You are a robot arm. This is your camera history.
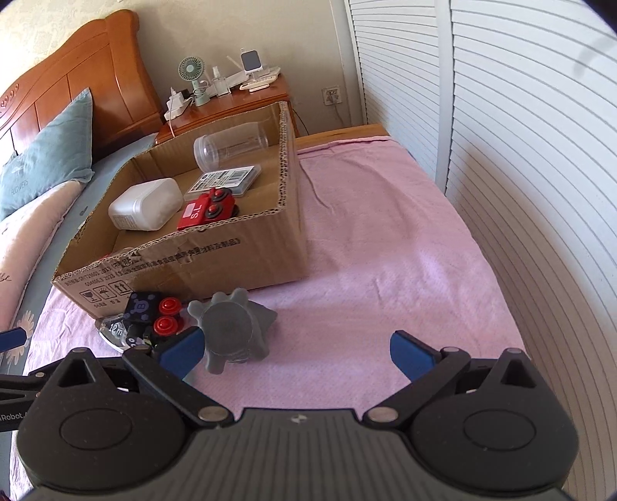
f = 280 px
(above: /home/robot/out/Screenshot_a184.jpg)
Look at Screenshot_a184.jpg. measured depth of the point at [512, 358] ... 7.0 cm
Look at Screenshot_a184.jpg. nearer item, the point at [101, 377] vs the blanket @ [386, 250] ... the point at [101, 377]
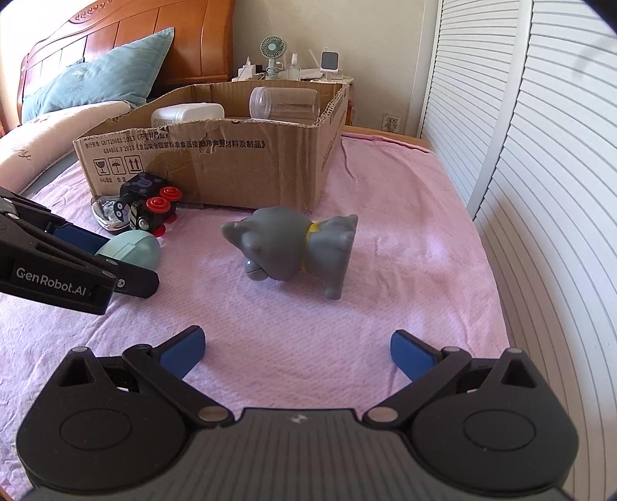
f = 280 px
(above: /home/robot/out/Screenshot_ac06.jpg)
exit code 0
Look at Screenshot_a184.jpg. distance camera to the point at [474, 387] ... 7.6 cm
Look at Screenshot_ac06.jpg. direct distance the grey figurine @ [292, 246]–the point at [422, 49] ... 128.8 cm
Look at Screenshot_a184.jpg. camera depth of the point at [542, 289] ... 31.8 cm
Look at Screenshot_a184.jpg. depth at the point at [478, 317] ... 17.4 cm
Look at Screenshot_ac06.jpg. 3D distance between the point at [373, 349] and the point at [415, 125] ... 131.8 cm
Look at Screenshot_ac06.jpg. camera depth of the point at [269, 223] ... 15.7 cm
